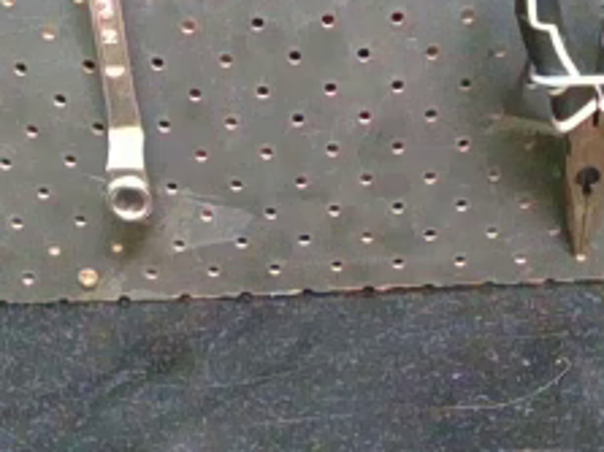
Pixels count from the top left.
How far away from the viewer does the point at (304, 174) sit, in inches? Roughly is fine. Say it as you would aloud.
fourteen inches
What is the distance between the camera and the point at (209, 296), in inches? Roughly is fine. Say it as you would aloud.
fifteen inches
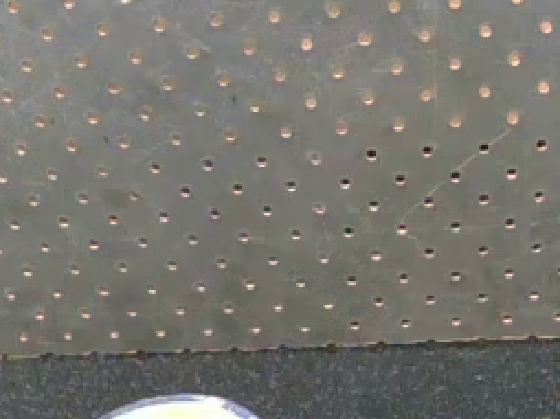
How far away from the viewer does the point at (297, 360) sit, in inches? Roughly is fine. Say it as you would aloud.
fifteen inches
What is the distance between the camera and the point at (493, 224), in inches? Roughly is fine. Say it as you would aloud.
thirteen inches
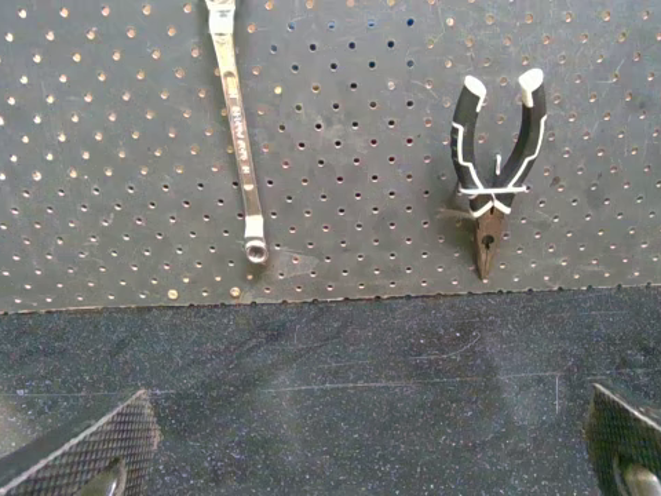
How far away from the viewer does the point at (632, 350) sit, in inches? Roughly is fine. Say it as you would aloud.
twelve inches
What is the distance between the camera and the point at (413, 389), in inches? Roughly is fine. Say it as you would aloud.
eleven inches
